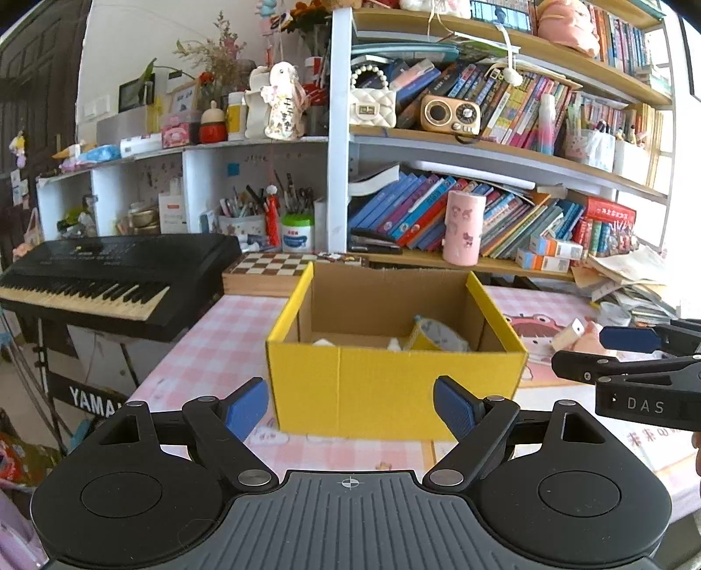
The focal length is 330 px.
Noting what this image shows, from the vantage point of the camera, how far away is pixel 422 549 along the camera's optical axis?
0.134ft

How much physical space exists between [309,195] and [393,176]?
0.294 meters

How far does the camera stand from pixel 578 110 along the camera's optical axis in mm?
551

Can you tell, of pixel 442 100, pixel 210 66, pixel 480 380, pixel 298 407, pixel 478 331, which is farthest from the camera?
pixel 210 66

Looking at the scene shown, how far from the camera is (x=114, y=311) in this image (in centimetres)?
50.9

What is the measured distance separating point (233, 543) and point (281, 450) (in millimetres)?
287

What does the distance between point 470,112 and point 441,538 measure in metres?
0.747

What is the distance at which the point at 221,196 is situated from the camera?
0.924 metres

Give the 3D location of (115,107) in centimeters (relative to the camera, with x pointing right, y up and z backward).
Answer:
(-90.4, 74.5, -83.7)

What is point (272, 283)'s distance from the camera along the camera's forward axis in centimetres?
60.2

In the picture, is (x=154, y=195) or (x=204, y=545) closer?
(x=204, y=545)

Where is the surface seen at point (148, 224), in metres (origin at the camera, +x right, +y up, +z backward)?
(-0.651, 0.248, -0.881)

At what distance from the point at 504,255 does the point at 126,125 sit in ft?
4.211

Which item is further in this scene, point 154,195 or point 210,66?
point 154,195

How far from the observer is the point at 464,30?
50.3cm

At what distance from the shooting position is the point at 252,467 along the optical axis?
0.062 meters

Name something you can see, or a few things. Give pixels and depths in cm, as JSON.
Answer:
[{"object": "pink cup", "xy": [462, 227], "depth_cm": 67.9}, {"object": "black keyboard", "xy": [109, 280], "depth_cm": 60.8}, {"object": "chessboard", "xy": [284, 267], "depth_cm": 63.6}, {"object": "yellow cardboard box", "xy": [394, 386], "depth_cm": 28.3}]

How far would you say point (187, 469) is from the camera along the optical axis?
0.189 feet
